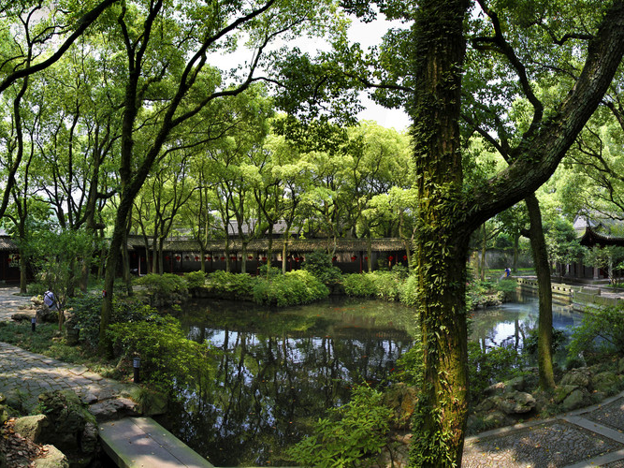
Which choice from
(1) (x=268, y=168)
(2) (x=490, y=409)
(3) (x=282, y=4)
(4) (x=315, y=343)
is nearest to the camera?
(2) (x=490, y=409)

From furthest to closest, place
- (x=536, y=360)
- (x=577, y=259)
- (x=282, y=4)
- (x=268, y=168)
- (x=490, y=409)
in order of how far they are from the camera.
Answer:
(x=577, y=259) → (x=268, y=168) → (x=536, y=360) → (x=282, y=4) → (x=490, y=409)

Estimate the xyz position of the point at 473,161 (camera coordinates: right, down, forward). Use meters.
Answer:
(3.10, -1.39, 8.00)

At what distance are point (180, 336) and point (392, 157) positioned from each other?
1599 cm

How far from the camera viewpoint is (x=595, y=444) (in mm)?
4874

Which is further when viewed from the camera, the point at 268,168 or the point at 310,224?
the point at 310,224

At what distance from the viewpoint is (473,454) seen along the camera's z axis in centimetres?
489

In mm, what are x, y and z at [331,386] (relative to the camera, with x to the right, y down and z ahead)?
(420, 3192, 8881)

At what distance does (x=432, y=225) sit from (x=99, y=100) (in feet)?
39.9

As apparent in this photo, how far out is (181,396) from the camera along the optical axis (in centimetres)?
823

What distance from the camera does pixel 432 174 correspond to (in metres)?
3.32

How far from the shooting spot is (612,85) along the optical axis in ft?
30.4

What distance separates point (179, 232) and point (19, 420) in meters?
27.2

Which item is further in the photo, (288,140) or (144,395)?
(288,140)

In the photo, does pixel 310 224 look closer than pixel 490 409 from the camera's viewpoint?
No

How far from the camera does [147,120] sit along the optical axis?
44.9 feet

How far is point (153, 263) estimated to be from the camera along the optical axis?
81.0ft

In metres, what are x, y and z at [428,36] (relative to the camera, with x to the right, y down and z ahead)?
(0.95, -1.59, 3.38)

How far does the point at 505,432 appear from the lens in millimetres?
5411

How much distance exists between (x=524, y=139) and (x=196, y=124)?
38.5ft

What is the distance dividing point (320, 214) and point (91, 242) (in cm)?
1548

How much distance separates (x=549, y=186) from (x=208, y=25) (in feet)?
88.5

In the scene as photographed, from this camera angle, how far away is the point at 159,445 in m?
5.47
